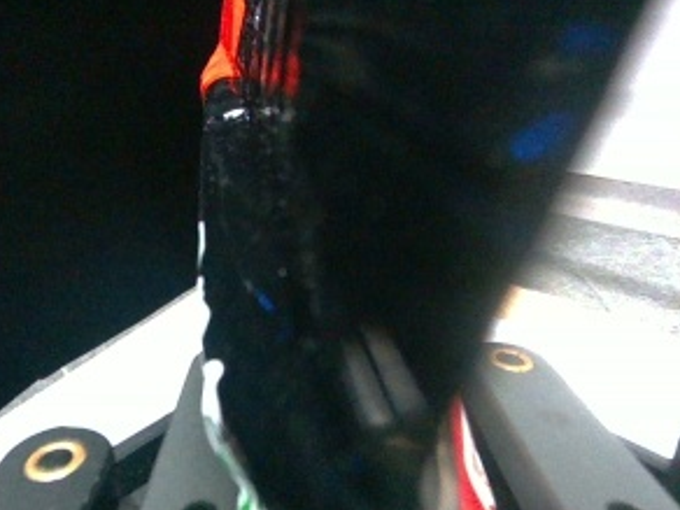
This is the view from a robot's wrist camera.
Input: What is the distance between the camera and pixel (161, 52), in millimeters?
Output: 972
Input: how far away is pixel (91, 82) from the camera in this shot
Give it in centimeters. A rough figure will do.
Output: 91
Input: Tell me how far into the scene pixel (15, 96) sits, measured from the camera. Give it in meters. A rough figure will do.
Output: 0.84
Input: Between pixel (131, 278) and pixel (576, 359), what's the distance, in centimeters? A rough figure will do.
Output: 96
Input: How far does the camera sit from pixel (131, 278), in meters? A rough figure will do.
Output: 1.10
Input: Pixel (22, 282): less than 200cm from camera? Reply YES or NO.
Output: YES.
